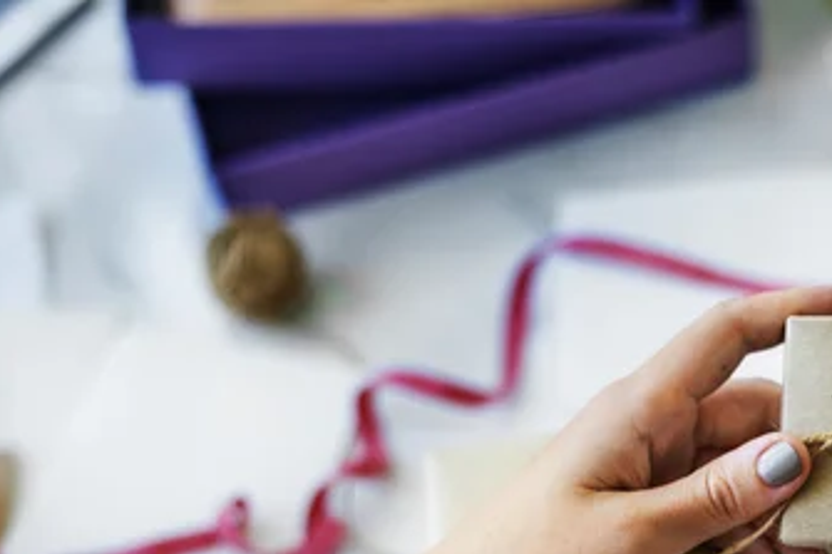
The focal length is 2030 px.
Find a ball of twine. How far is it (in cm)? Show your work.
Position in the image: (257, 267)
Edges: (232, 217), (284, 319)
Apparent size = sqrt((284 - 232)^2 + (319 - 217)^2) = 114 px
Actual size ≈ 3.8 cm
Distance from the camera = focal length * actual size / apparent size = 2030 * 3.8 / 114 = 67.7 cm
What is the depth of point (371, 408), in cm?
67.3
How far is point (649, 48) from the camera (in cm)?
70.8
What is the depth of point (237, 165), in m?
0.698
